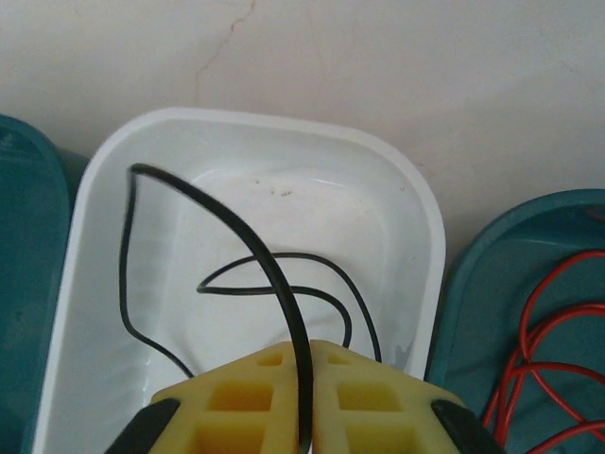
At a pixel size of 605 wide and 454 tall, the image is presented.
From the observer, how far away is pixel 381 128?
0.687 feet

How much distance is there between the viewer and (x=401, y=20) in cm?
20.9

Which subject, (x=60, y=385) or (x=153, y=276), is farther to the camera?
(x=153, y=276)

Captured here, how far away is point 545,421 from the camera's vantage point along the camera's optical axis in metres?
0.19

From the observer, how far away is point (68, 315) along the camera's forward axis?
0.561 feet

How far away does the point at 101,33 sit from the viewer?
0.798 feet

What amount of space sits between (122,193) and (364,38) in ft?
0.52

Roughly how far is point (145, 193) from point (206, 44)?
0.10m

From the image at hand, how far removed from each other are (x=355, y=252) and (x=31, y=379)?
23.0 cm

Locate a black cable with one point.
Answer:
[285,292]

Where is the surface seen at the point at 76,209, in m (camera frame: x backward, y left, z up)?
(-0.170, 0.103, 0.008)

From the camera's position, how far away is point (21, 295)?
0.25 m

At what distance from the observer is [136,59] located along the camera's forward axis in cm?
23.8

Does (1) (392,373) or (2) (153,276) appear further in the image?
(2) (153,276)

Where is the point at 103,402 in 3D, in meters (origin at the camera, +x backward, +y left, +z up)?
(-0.202, 0.108, -0.096)

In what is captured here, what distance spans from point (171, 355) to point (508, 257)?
0.651 ft

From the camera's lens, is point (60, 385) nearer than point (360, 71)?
Yes

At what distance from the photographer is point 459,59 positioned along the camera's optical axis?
0.664ft
